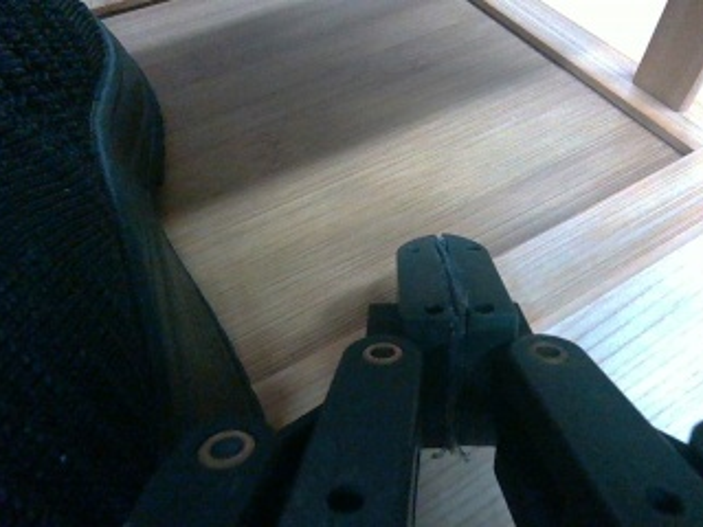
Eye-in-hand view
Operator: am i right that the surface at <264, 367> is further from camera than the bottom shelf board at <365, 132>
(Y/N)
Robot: N
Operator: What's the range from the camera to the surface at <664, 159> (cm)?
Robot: 14.0 cm
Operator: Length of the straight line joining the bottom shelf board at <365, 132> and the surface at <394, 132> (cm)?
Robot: 1.0 cm
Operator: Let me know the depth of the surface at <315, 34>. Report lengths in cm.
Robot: 19.5 cm
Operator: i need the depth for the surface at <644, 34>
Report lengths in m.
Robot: 0.188 m
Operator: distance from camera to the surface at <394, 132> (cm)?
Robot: 15.8 cm
